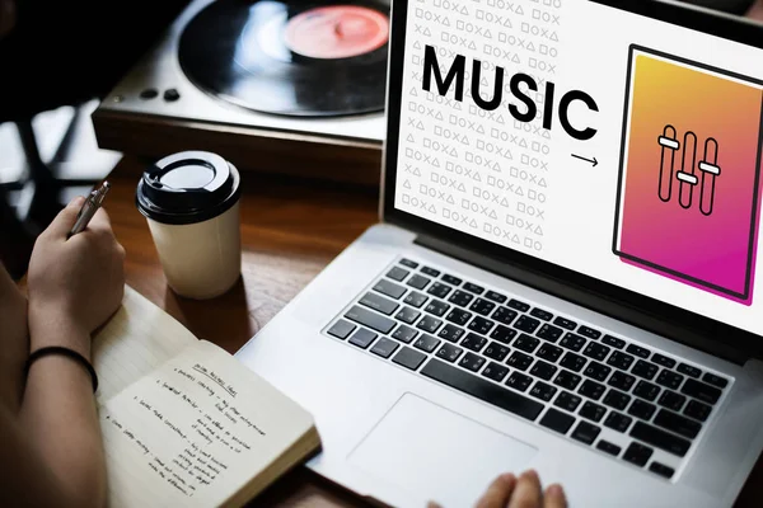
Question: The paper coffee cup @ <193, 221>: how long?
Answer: 11.1cm

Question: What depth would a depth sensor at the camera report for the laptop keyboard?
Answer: 104.4cm

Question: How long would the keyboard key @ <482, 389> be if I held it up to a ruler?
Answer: 8.8cm

